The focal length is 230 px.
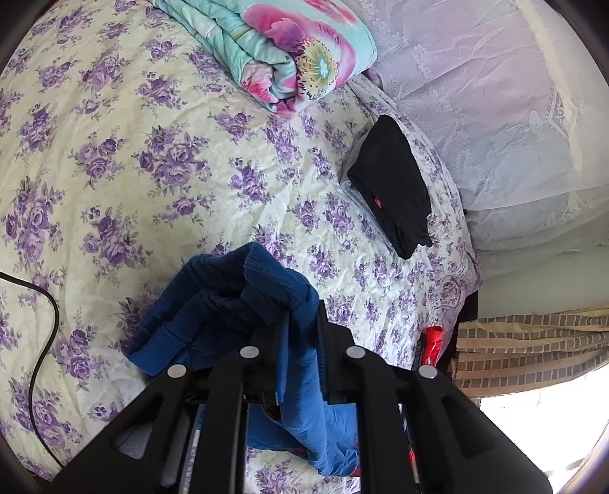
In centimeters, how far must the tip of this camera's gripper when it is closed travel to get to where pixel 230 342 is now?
6.0

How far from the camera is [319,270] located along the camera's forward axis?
0.334 metres

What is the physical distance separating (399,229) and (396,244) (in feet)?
0.146

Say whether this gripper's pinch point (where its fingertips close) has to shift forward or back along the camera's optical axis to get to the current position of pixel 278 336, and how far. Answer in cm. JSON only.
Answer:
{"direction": "back", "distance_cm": 4.2}

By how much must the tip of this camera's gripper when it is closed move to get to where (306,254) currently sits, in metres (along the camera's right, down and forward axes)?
(0.007, -0.028, 0.186)

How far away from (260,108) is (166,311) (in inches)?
10.65

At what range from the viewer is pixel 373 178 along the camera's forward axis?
1.231 ft

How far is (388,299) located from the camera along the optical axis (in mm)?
483

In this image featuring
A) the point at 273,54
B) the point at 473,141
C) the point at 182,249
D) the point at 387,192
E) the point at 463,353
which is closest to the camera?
the point at 182,249

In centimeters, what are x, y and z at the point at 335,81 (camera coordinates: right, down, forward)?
(5.1, -25.1, 28.1)

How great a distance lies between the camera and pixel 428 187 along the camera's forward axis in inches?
22.52

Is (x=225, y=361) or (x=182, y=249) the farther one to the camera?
(x=182, y=249)

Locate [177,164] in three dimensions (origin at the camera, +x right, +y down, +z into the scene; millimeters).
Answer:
(-117, -81, 190)

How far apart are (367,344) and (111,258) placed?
41.2cm

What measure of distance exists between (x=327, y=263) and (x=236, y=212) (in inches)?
6.37

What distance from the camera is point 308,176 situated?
13.21 inches

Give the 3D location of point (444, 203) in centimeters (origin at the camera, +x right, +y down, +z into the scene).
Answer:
(45.7, -14.7, 63.4)

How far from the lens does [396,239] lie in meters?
0.470

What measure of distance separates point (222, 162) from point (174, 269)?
12.0cm

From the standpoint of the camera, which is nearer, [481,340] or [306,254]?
[306,254]

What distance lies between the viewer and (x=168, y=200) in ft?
0.597

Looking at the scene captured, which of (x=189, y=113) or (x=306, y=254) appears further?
(x=306, y=254)

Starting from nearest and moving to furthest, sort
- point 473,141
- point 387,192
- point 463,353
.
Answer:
1. point 387,192
2. point 473,141
3. point 463,353

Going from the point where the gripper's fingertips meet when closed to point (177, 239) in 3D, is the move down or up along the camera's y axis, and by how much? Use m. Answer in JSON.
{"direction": "up", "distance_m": 0.044}

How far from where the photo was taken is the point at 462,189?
2.021 feet

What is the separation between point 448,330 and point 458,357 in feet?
0.498

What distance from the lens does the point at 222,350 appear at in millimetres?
149
